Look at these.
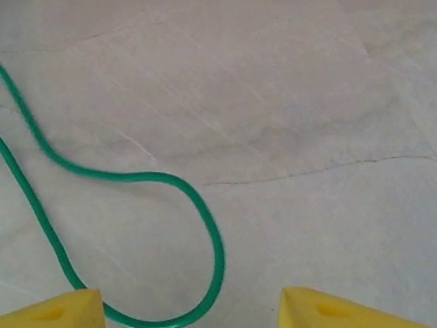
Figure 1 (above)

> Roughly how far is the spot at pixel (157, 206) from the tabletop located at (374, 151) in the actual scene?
79 millimeters
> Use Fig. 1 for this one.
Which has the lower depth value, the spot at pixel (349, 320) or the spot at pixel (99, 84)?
the spot at pixel (349, 320)
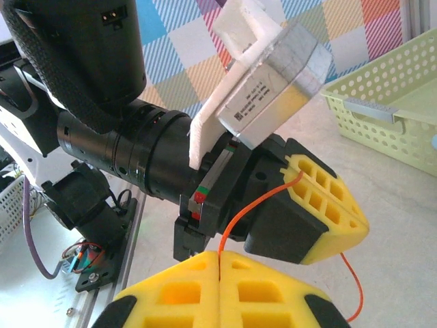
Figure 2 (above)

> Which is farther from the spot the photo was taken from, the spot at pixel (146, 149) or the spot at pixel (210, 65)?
the spot at pixel (210, 65)
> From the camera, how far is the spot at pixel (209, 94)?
682 millimeters
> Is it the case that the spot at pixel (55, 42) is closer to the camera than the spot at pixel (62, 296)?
yes
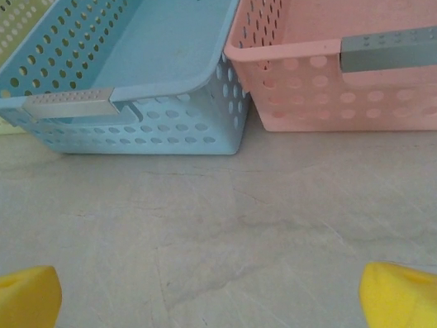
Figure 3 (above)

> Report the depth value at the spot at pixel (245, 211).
217 millimeters
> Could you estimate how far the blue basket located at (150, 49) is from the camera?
361 millimeters
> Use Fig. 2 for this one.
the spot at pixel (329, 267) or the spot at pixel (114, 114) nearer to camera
the spot at pixel (114, 114)
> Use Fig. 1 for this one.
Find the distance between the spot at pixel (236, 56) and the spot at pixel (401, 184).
74 millimeters
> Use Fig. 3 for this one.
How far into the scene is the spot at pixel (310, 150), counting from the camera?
228 millimeters
